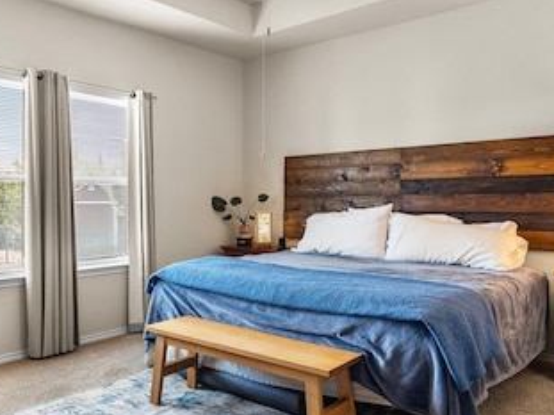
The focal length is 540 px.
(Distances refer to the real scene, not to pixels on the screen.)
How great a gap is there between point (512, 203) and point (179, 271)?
250 cm

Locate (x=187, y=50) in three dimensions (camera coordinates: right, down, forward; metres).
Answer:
(-0.87, -1.50, 5.07)

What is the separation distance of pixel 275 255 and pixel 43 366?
1.90 meters

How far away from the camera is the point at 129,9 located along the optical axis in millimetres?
4072

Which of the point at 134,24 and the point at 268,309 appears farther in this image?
the point at 134,24

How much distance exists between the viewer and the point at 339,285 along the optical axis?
2881mm

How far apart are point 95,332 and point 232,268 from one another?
1621 mm

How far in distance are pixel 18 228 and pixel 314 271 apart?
2.18 metres

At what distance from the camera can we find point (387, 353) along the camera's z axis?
2.53 meters

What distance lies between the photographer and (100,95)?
4304mm

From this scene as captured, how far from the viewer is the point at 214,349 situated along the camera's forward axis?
2.67 meters

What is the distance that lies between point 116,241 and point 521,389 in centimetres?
316

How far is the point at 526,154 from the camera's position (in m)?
4.16

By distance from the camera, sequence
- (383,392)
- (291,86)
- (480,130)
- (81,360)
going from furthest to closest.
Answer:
(291,86) → (480,130) → (81,360) → (383,392)

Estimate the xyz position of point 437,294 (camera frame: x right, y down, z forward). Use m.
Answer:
(0.74, 0.41, 2.67)

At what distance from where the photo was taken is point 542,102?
4.14 m

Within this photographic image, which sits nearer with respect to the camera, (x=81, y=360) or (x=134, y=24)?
(x=81, y=360)

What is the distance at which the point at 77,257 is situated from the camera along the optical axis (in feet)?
13.5

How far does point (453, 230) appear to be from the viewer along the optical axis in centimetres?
398

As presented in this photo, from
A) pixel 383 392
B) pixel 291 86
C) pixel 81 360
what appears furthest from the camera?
pixel 291 86

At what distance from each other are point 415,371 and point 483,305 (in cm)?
61

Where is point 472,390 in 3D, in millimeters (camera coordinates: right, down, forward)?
(837, 805, 2506)

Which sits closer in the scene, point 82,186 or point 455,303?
point 455,303
